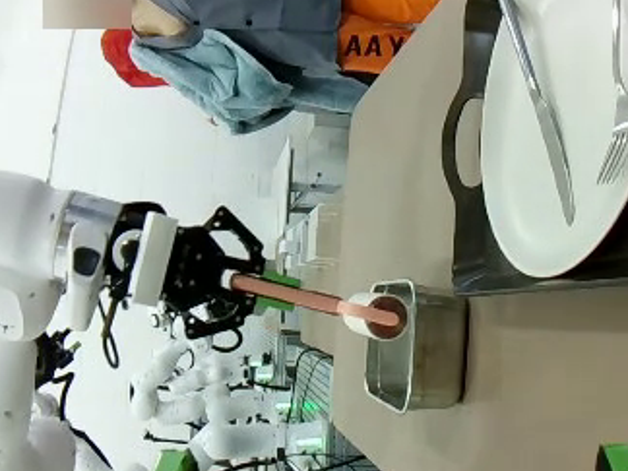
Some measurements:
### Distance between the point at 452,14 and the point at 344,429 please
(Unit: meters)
0.684 meters

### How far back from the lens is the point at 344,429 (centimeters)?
113.0 centimeters

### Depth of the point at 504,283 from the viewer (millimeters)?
524 millimeters

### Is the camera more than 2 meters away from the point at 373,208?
No

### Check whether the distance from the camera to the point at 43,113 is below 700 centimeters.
Yes

